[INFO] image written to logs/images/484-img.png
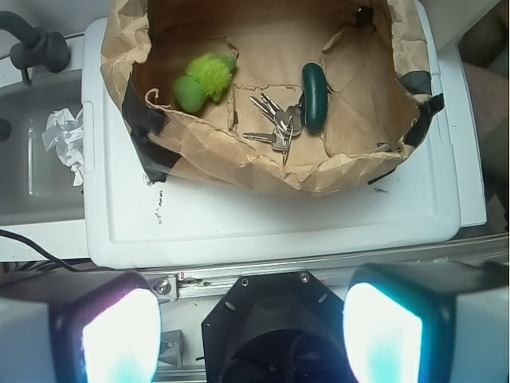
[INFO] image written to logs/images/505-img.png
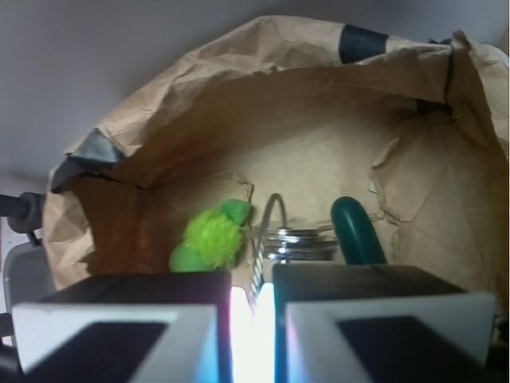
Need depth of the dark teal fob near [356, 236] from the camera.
16cm or so.
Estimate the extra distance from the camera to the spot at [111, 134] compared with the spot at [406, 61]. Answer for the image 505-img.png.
2cm behind.
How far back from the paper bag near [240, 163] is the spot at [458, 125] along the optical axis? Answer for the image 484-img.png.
The spot at [458, 125] is farther by 12cm.
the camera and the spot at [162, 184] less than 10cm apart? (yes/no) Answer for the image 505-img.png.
no
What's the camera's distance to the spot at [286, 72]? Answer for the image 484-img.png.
Somewhere near 29cm.
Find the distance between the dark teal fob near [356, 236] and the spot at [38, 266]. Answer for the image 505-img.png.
Looks like 36cm.
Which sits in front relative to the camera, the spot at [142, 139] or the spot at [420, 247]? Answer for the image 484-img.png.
The nearer one is the spot at [142, 139].
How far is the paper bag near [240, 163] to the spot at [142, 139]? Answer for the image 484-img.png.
I'd say 8cm.
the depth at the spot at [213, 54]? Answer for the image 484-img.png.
It's 29cm away.
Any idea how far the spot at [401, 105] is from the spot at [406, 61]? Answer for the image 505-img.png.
About 8cm.
